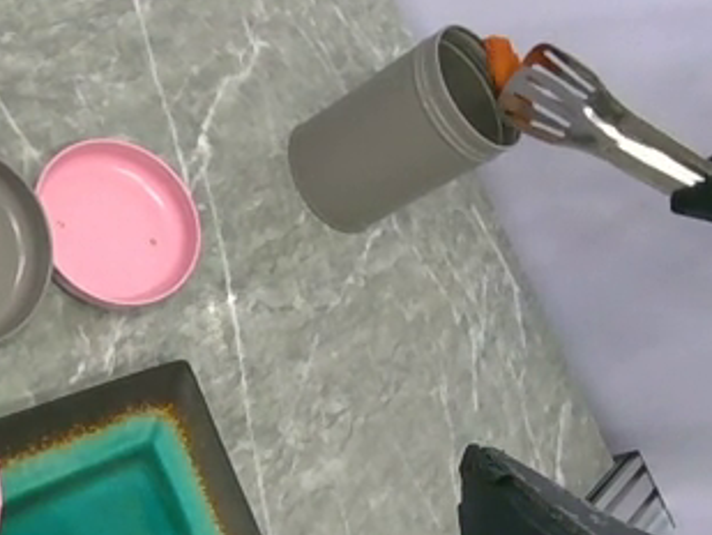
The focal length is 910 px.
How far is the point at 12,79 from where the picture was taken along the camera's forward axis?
0.579m

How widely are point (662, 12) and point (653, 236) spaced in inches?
8.30

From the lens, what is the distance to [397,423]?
2.419 feet

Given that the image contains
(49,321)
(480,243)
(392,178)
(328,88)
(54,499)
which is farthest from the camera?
(480,243)

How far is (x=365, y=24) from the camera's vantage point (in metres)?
0.927

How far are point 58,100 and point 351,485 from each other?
34.7 centimetres

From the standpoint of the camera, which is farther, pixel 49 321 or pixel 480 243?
pixel 480 243

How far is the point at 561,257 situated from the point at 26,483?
68.4 centimetres

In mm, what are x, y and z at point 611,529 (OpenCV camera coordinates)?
(30, 31, 107)

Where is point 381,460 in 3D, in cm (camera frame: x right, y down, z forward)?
(1.9, 15.1, 70.6)

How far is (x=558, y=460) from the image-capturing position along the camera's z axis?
897 millimetres

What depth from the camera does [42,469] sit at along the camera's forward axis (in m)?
0.476

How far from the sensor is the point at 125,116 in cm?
64.2

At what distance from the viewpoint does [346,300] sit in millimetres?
746

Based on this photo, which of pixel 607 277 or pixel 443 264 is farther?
pixel 607 277

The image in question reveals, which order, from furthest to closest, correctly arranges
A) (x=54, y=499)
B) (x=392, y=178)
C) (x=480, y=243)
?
(x=480, y=243), (x=392, y=178), (x=54, y=499)

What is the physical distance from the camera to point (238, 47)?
2.508 feet

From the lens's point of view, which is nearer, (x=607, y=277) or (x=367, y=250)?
(x=367, y=250)

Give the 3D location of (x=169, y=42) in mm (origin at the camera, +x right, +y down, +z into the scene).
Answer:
(-145, -174, 704)

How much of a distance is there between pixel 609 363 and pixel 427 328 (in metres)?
0.287

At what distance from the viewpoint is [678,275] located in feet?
3.100

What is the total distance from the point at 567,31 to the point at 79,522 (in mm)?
698

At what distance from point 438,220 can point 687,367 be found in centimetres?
30.5
